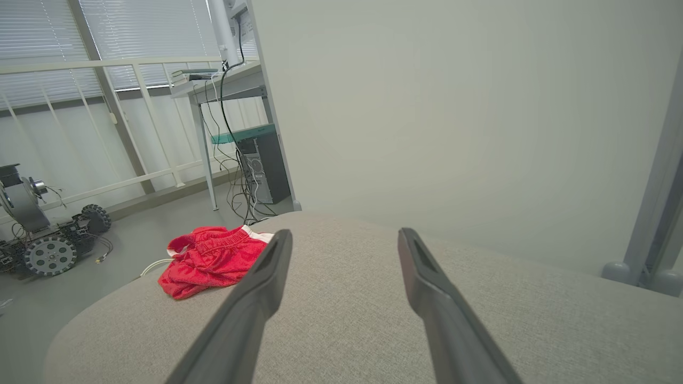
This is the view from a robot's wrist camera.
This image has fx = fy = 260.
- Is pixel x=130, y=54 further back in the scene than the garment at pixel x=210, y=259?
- yes
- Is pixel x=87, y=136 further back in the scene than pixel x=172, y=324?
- yes
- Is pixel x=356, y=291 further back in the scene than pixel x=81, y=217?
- no
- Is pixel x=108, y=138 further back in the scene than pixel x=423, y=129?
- yes
